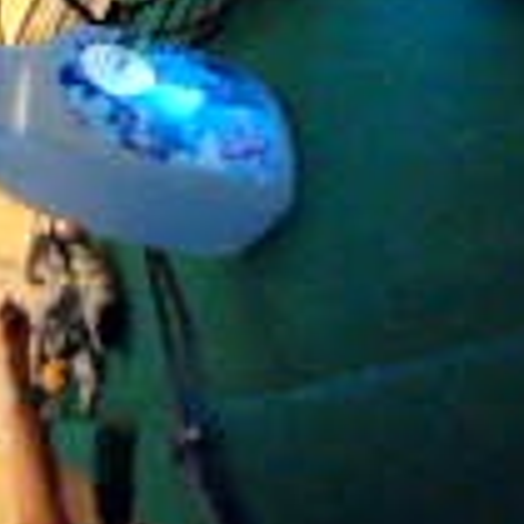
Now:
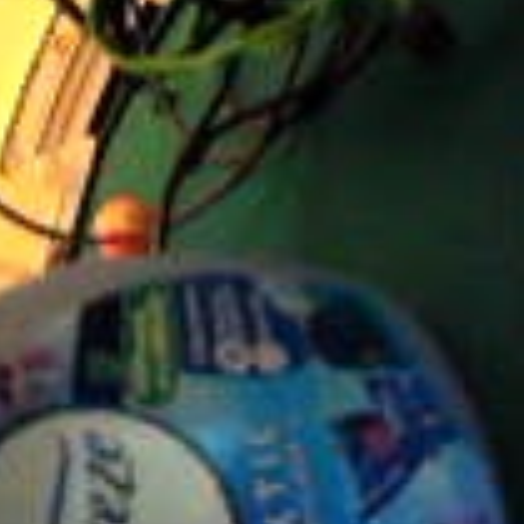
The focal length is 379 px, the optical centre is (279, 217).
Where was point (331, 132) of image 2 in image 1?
[218, 34]
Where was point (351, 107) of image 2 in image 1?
[227, 19]
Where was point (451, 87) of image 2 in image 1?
out of view
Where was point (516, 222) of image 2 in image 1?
[268, 35]
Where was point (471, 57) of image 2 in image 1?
out of view
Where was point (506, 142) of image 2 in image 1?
[270, 9]
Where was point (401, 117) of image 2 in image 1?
[242, 16]
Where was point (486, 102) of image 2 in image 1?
out of view
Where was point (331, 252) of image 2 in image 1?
hidden
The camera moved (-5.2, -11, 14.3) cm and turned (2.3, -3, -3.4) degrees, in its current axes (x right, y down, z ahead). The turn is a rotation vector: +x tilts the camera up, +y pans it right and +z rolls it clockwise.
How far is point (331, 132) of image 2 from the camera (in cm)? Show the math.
Same point in image 1: (218, 34)
Lens distortion: too large to triangulate
Depth by eye ≈ 17.3 cm
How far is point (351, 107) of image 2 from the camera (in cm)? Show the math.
Same point in image 1: (227, 19)
Lens distortion: too large to triangulate
Depth by eye ≈ 16.4 cm
